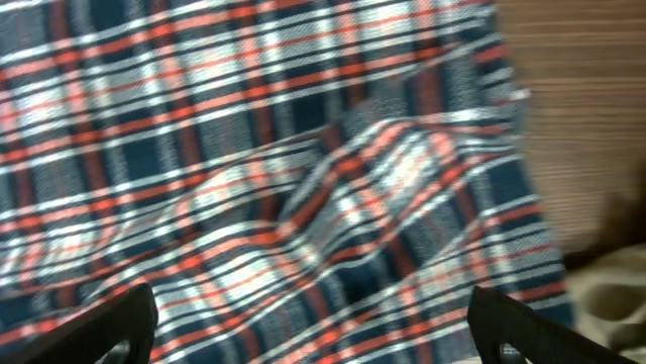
- What's the distance between the gripper's fingertips and the pale cloth at pixel (606, 293)? [centimeters]
= 16.3
